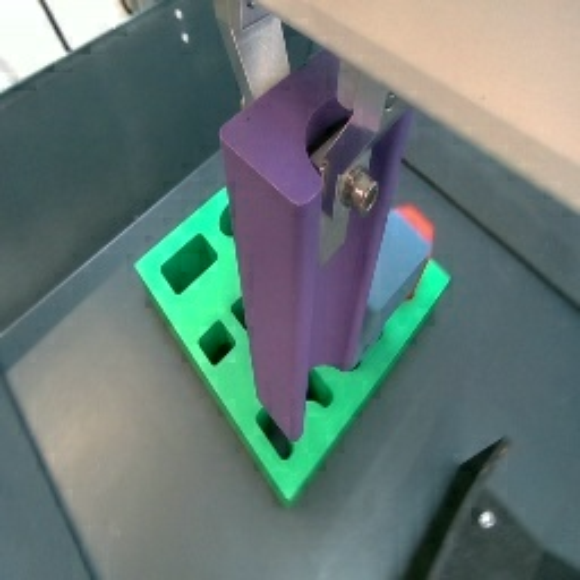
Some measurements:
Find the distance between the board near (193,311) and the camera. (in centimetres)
Somewhere near 33.9 cm.
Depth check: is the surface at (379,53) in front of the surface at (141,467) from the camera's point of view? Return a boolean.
true
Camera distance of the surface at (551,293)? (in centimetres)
I'd say 41.2 cm.
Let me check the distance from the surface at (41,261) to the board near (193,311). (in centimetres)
My estimate is 19.0 cm.
